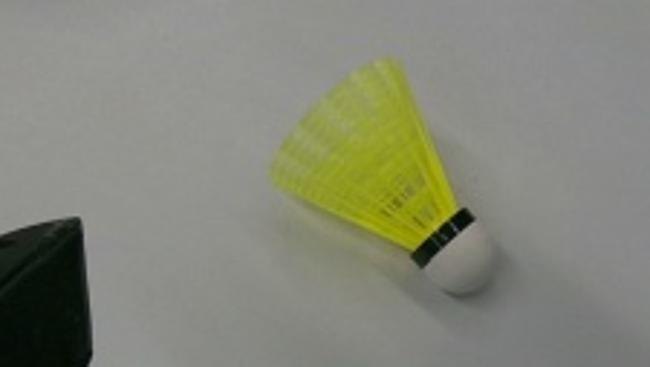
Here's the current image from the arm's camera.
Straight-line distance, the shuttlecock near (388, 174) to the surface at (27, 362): 152 millimeters.
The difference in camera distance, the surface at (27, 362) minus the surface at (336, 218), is -170 millimeters.
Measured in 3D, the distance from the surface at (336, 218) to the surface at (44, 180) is 124 millimeters.
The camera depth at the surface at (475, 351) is 209 millimeters.
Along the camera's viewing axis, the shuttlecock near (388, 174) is 213 millimeters out.
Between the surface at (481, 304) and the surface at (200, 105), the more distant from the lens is the surface at (200, 105).
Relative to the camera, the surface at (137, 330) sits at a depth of 221 millimeters.
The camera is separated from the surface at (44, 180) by 263 millimeters.
